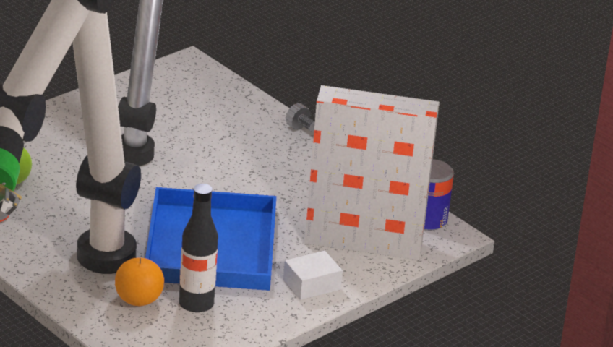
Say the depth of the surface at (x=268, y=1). Relative to the camera, the surface at (x=268, y=1) sits at a depth of 6.51 m.
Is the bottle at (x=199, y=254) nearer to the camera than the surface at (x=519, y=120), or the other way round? Weighing the surface at (x=519, y=120) against the bottle at (x=199, y=254) for camera distance, the nearer is the bottle at (x=199, y=254).
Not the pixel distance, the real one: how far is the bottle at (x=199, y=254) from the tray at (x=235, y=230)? Going straight from the bottle at (x=199, y=254) to the tray at (x=235, y=230) covers 0.28 m.
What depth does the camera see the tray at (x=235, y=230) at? The tray at (x=235, y=230) has a depth from the camera of 4.14 m.
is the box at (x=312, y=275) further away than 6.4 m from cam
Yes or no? no
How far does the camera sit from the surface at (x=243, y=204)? The distance between the lens and the surface at (x=243, y=204) is 4.19 m.
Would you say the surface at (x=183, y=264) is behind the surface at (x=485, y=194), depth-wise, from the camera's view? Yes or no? no
